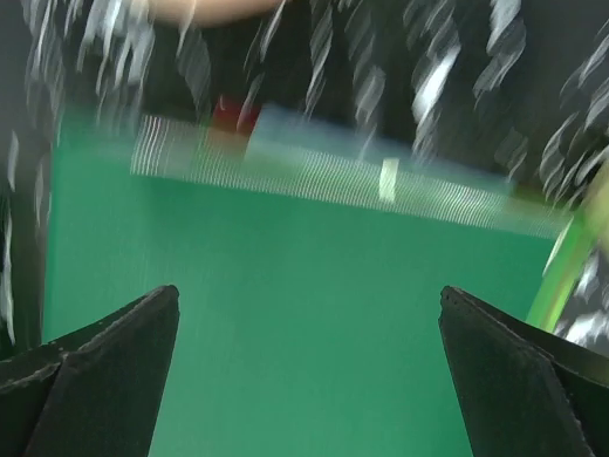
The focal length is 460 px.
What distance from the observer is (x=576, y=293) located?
0.299 meters

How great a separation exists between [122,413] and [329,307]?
17.0 cm

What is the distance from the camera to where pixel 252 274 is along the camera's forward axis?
0.250 metres

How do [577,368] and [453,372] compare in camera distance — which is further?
[453,372]

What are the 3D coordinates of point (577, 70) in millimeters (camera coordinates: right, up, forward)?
(161, 93, 268)

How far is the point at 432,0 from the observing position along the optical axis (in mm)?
262

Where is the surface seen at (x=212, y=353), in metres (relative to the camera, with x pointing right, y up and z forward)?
(-0.052, -0.071, 0.259)

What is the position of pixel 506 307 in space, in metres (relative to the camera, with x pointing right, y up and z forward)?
(0.129, -0.051, 0.290)

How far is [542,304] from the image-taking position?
293 mm

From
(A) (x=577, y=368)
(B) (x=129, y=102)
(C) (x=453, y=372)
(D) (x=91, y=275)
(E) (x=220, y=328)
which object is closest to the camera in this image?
(A) (x=577, y=368)

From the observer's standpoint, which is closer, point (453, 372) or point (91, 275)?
point (453, 372)

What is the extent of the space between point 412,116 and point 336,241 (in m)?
0.092

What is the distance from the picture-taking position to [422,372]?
0.293 m

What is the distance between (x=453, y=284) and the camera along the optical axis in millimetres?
278

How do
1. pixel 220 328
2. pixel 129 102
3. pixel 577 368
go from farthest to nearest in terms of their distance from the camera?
1. pixel 129 102
2. pixel 220 328
3. pixel 577 368

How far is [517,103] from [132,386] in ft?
0.854

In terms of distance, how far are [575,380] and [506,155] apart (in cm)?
23.2

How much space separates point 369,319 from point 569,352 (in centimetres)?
18.8

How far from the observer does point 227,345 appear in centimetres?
25.9

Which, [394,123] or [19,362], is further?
[394,123]

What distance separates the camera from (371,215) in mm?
255

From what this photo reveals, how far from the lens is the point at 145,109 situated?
11.10 inches

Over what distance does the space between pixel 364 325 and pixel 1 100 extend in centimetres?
26.1
